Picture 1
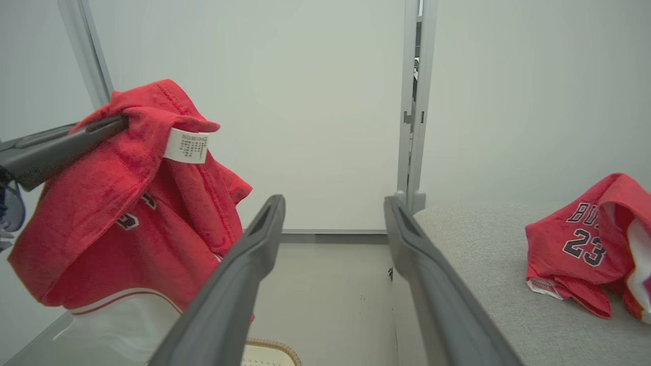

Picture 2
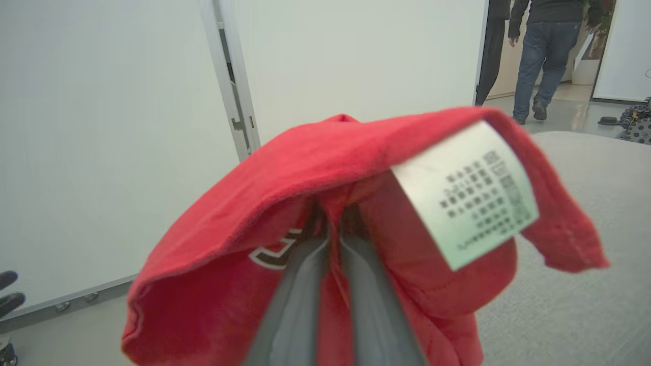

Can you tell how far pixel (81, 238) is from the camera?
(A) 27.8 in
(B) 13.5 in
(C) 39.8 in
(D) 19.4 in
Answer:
A
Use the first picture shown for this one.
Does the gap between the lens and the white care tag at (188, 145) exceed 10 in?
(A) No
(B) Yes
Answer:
A
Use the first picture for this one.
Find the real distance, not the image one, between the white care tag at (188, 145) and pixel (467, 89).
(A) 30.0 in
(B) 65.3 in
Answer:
A
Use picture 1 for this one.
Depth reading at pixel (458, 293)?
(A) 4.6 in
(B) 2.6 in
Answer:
B
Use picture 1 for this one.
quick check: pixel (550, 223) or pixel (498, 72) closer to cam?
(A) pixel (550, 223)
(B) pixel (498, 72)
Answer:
A
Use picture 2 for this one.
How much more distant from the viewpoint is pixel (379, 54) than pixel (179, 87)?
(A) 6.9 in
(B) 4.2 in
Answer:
A
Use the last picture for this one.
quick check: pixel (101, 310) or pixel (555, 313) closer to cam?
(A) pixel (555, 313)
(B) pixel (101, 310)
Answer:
A
